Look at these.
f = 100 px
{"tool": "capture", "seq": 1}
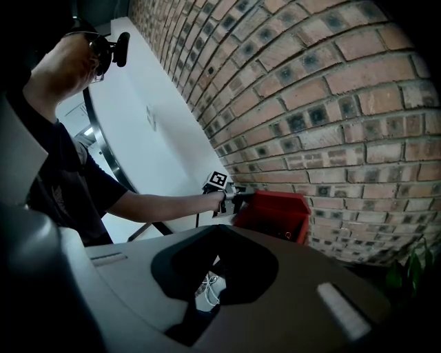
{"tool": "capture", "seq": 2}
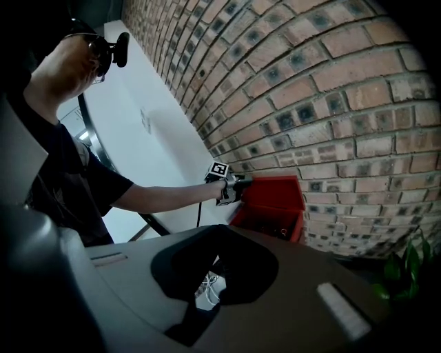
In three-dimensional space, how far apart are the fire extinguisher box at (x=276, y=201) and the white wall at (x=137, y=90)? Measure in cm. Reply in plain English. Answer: As the crow flies, the fire extinguisher box at (x=276, y=201) to the white wall at (x=137, y=90) is 101.8 centimeters.
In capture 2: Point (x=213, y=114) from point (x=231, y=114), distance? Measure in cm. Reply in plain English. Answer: The vector from point (x=213, y=114) to point (x=231, y=114) has a length of 9.5 centimeters.
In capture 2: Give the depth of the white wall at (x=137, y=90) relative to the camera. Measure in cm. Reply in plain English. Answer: The distance from the camera to the white wall at (x=137, y=90) is 43.8 centimeters.
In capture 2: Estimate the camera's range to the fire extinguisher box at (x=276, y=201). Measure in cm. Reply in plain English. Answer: From the lens, the fire extinguisher box at (x=276, y=201) is about 46.7 centimeters away.
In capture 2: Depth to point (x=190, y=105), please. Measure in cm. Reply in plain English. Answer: By my estimate, point (x=190, y=105) is 45.9 centimeters from the camera.
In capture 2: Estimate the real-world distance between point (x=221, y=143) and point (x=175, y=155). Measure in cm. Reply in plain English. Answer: Point (x=175, y=155) lies at a distance from point (x=221, y=143) of about 29.3 centimeters.
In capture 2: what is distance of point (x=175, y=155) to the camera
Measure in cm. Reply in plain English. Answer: From where the picture was taken, point (x=175, y=155) is about 59.0 centimeters away.
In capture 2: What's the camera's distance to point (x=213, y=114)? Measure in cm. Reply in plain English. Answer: Seen from the camera, point (x=213, y=114) lies at a depth of 40.8 centimeters.
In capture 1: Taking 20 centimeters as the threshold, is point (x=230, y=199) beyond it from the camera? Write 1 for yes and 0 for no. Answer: 1
